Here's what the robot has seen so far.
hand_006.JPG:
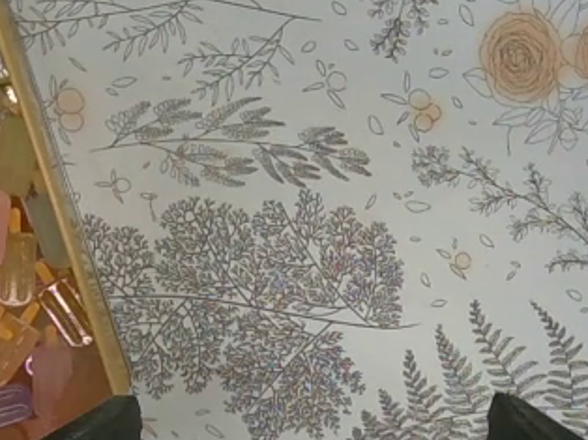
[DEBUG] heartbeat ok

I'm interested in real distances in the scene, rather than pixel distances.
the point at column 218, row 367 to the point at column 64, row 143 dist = 10.7 centimetres.
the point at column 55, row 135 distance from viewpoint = 29.1 centimetres.
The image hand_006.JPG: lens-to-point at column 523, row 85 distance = 33.0 centimetres.
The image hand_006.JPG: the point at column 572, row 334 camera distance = 33.4 centimetres.
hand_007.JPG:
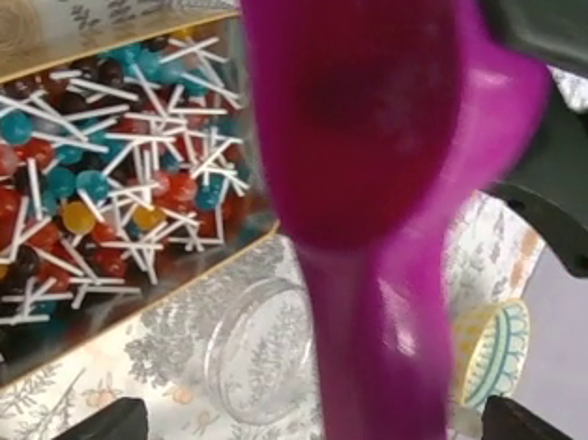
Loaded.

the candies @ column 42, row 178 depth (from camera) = 32.6 centimetres.
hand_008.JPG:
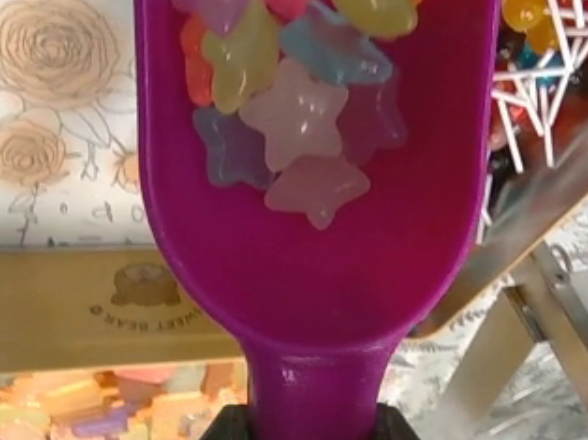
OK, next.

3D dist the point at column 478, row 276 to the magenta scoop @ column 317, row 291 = 19.5 centimetres.
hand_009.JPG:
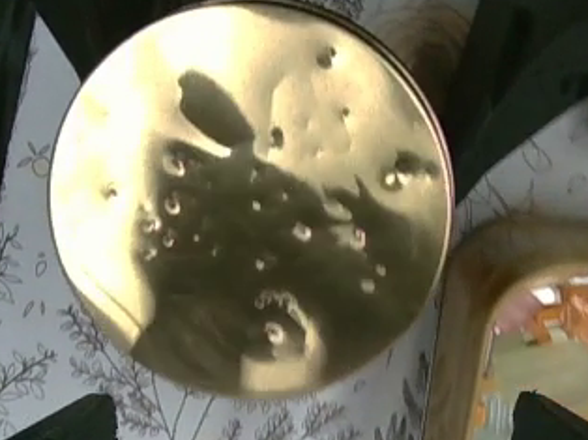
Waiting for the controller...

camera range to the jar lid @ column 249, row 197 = 14.9 centimetres.
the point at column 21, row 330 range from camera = 23.1 centimetres.
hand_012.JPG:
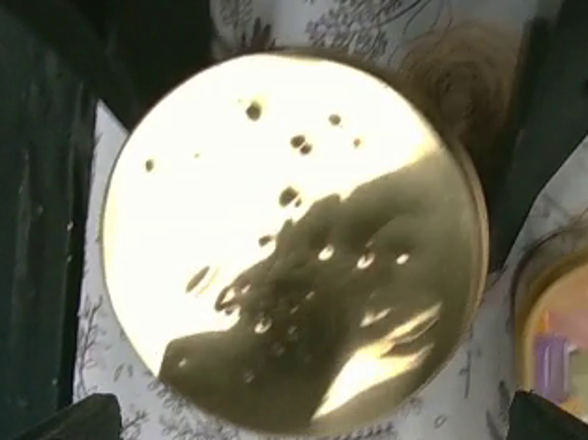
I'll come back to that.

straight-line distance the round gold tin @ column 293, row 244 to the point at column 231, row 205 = 1.5 centimetres.
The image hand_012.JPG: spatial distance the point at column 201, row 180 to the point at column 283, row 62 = 2.9 centimetres.
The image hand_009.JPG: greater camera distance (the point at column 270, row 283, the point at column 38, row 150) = The point at column 38, row 150.
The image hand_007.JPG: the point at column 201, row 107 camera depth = 38.3 centimetres.
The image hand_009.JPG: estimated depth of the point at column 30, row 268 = 22.8 centimetres.
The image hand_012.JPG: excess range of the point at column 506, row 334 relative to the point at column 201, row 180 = 5.3 centimetres.
